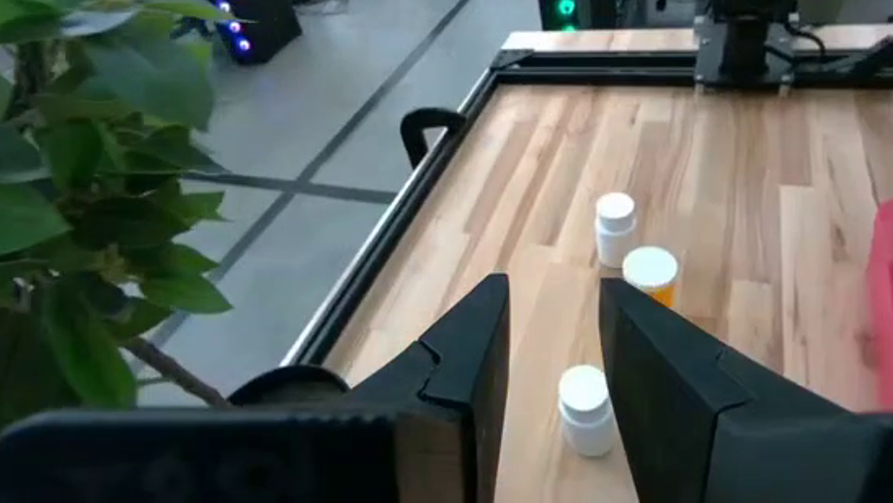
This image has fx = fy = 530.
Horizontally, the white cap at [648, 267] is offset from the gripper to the right.
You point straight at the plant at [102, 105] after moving 13.5 cm to the left and 3.2 cm up.
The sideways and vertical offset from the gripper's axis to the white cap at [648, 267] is 10.4 cm to the right and 14.0 cm down.
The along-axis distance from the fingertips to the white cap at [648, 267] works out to 30.9 cm.
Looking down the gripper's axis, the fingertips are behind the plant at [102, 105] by 6.4 cm.
